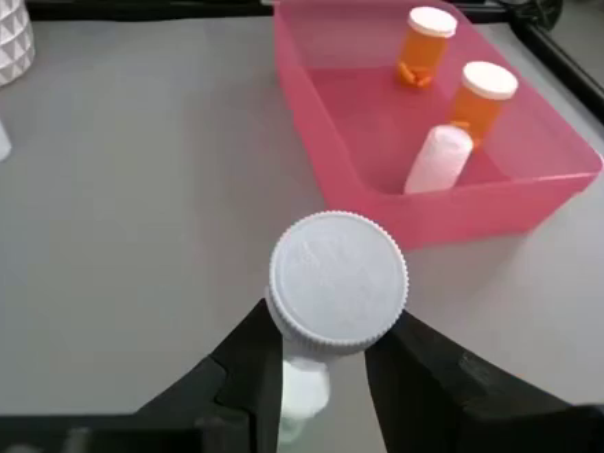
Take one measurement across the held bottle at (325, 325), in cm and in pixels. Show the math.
Physical size: about 2.1 cm
Endpoints: (279, 330), (397, 319)
Apparent size = sqrt((397 - 279)^2 + (330 - 319)^2) = 119 px
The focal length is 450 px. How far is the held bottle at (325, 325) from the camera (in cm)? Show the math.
Depth = focal length * physical size / apparent size = 450 * 2.1 / 119 = 7.9 cm
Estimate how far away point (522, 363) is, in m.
0.274
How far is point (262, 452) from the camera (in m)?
0.074
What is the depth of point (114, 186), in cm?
33.0
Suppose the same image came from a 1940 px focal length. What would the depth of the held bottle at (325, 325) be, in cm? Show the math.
Depth = focal length * physical size / apparent size = 1940 * 2.1 / 119 = 34.2 cm
